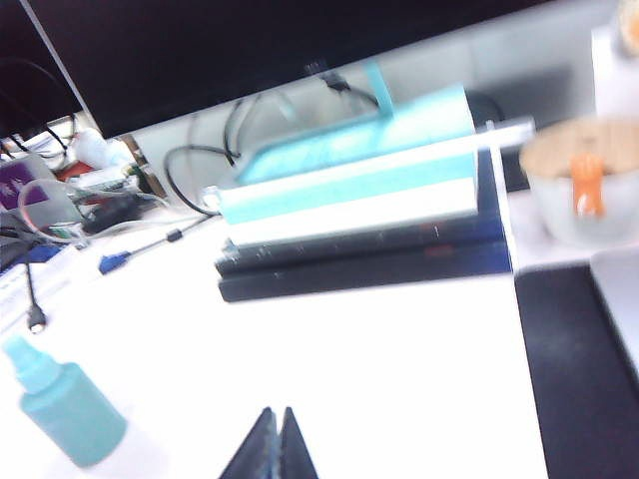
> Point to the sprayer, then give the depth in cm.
(61,403), 32 cm
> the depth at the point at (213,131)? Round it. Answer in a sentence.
The point at (213,131) has a depth from the camera of 66 cm.
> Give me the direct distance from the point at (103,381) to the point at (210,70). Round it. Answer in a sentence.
The point at (103,381) and the point at (210,70) sit about 32 cm from each other.
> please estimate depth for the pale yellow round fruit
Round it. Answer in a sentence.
I'd need a view that shows the pale yellow round fruit, and this one doesn't.
